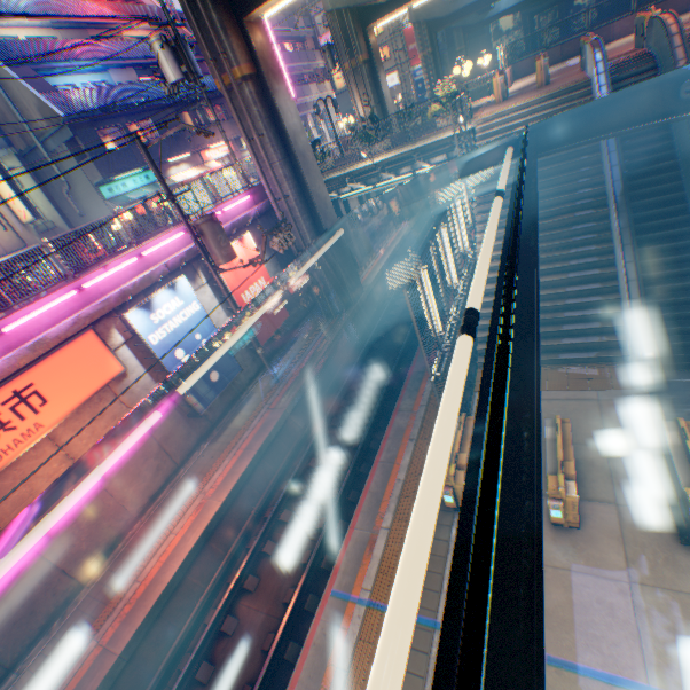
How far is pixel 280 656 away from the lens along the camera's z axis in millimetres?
8332

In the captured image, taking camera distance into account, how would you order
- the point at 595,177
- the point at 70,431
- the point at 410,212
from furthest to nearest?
the point at 410,212 > the point at 595,177 > the point at 70,431

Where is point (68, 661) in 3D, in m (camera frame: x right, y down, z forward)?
(-6.66, 7.62, 8.70)

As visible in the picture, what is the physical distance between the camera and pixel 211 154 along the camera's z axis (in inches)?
1160

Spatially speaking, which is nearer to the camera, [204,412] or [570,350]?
[570,350]

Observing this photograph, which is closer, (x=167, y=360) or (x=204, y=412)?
(x=167, y=360)

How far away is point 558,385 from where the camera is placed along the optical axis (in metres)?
10.3

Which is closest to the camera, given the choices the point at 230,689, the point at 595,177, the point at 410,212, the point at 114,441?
the point at 114,441

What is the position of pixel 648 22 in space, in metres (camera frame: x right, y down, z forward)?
(10.96, -11.66, 13.46)

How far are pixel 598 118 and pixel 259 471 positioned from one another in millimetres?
12464

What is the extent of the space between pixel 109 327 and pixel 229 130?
25214mm

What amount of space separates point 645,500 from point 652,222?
8.52 m

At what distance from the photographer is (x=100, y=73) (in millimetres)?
24471

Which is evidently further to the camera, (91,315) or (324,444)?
(324,444)

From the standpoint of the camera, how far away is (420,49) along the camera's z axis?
40.1 m

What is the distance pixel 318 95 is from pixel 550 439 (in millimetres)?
48433

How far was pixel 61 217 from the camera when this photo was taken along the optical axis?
21.7 metres

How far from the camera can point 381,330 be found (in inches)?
752

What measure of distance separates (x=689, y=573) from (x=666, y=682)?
5.80ft

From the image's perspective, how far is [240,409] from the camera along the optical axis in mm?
15278

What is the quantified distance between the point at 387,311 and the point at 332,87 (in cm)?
4075

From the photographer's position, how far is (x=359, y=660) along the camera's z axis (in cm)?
670

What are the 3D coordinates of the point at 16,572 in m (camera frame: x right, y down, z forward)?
(-8.22, 5.69, 9.07)
